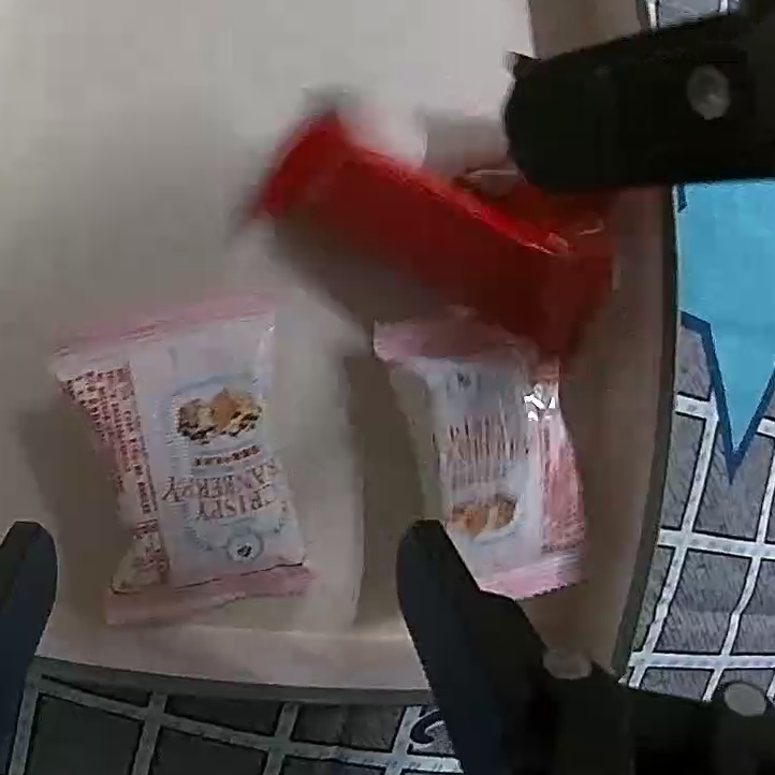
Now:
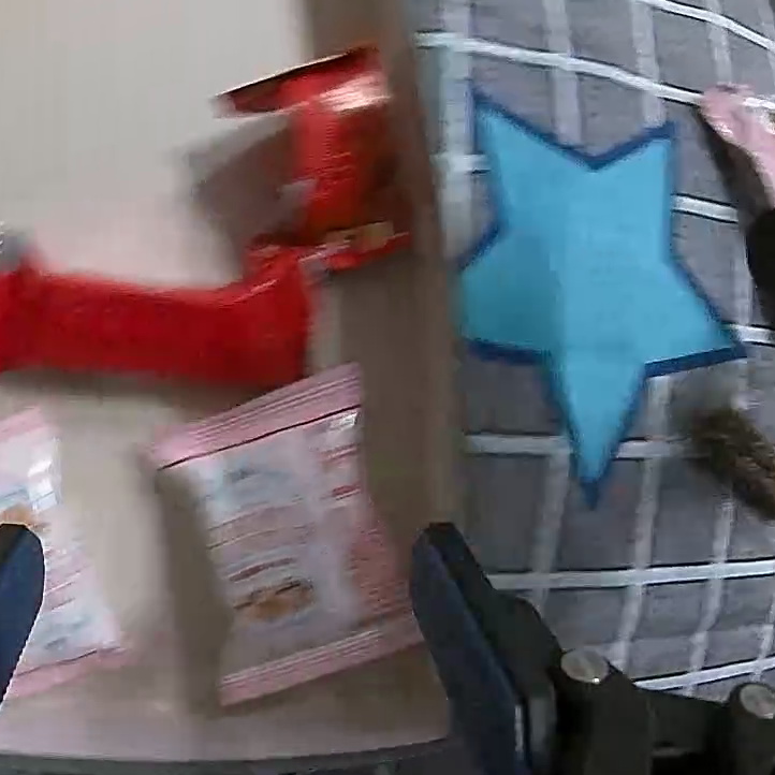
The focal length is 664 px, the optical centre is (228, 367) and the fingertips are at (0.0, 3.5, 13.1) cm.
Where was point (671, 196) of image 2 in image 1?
out of view
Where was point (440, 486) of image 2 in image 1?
[628, 428]
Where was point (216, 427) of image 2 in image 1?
[450, 332]
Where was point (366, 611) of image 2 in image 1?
[550, 539]
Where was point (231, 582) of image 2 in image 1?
[451, 489]
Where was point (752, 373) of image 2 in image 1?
out of view
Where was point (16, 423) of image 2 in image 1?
[243, 304]
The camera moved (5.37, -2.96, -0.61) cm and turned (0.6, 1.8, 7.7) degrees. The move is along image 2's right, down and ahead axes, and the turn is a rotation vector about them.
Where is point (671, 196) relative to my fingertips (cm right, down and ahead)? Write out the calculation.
Same point in image 1: out of view, so can't triangulate
Estimated depth ≈ 19.5 cm
Right of the camera ≈ 16.0 cm
Down from the camera ≈ -6.2 cm
From the fingertips = (right, down, depth) − fingertips = (16.0, -6.2, 19.5) − (0.0, 3.5, 13.1) = (16.0, -9.7, 6.4) cm
Between the fingers? no
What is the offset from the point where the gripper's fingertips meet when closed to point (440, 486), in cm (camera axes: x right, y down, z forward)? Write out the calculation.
Same point in image 1: (628, 428)
Lens distortion: too large to triangulate
Estimated depth ≈ 17.3 cm
Right of the camera ≈ 5.8 cm
Down from the camera ≈ 3.3 cm
From the fingertips = (right, down, depth) − fingertips = (5.8, 3.3, 17.3) − (0.0, 3.5, 13.1) = (5.8, -0.2, 4.2) cm
Between the fingers? no
